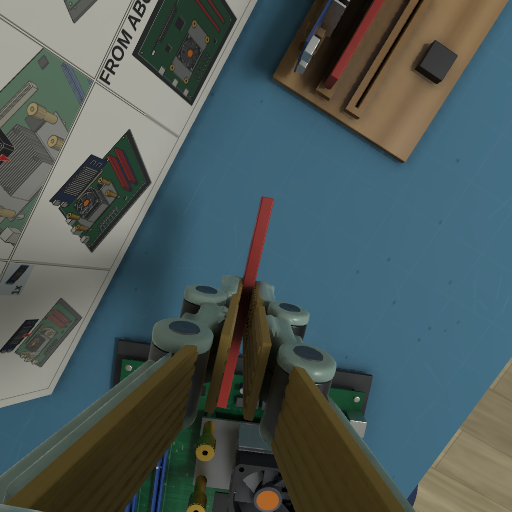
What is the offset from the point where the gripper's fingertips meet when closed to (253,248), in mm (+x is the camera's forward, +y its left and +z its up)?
(2, -6, 38)

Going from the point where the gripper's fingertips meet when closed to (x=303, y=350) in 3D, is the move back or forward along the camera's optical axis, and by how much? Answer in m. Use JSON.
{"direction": "back", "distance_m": 0.073}

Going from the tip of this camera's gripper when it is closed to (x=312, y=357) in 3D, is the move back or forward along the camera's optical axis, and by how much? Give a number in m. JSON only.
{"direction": "back", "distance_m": 0.078}

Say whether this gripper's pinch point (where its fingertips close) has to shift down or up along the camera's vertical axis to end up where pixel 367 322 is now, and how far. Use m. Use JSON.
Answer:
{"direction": "down", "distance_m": 0.032}

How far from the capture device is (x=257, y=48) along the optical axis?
0.301 meters

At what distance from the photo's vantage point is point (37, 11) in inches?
7.13

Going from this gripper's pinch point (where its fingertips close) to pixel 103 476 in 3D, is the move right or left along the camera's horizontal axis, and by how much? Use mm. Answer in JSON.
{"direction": "left", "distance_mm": 23}

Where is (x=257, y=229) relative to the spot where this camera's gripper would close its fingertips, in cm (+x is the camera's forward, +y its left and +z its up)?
(0.0, -0.9, 4.9)

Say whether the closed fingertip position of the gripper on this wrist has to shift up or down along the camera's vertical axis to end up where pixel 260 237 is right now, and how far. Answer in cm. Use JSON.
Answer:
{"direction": "up", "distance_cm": 4.4}

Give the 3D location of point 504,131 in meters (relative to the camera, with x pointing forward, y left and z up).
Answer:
(0.316, -0.227, 0.114)

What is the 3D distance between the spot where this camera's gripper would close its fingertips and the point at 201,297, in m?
0.043

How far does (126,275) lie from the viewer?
0.330 metres

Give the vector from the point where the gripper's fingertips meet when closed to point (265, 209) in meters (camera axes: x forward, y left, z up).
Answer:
(-0.001, -0.013, 0.060)

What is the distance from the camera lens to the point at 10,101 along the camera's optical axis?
192mm

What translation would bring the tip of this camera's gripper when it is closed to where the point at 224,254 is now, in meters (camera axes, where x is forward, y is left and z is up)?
(0.131, 0.022, 0.035)

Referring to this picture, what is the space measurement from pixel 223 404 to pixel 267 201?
0.128 meters

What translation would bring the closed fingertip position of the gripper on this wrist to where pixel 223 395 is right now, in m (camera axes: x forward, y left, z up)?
(0.018, 0.012, -0.053)

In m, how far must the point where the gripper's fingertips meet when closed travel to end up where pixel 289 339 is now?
0.062
